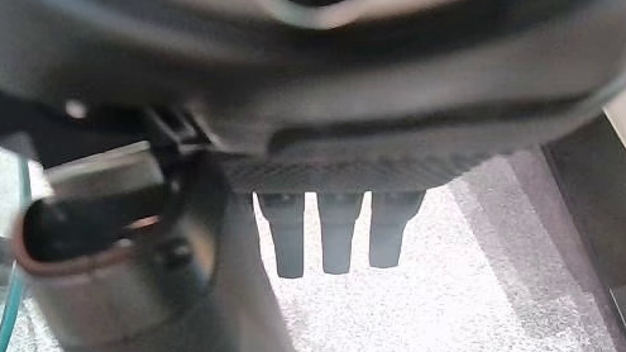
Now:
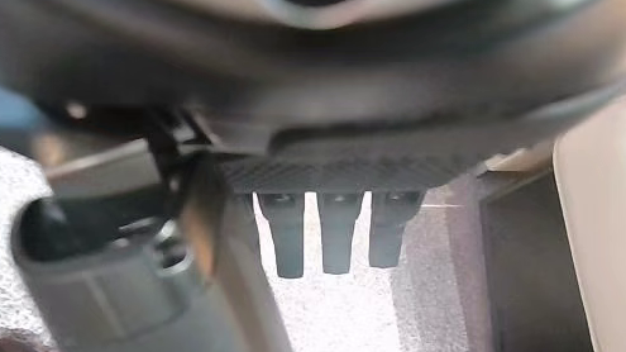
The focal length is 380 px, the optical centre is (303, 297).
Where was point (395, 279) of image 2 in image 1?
[476, 227]
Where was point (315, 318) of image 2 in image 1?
[418, 282]
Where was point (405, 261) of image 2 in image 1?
[480, 208]
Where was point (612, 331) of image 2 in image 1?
out of view
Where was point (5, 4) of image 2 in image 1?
on the gripper
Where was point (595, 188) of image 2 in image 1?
out of view
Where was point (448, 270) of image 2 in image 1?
[522, 201]
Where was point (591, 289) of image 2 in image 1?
out of view
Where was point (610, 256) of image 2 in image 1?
out of view
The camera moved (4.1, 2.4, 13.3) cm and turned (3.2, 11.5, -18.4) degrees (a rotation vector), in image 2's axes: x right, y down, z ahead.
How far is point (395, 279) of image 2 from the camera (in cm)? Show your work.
In image 1: (476, 227)
Lens distortion: small
Without the rotation = (476, 227) rotated by (-3.2, -11.5, 18.4) degrees = (400, 295)
Parallax in y = 295 − 279 = 16 px
Pixels from centre = 295 − 297 = -2 px
Depth = (focal length × move down − pixels from centre × move ahead) / parallax = (380 × 2.4 − (-2) × 13.3) / 16 = (912 − (-26.6)) / 16 = 938.6 / 16 = 58.7 cm
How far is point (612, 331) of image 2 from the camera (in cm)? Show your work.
In image 1: out of view, so can't triangulate
Depth by eye ≈ 37.6 cm
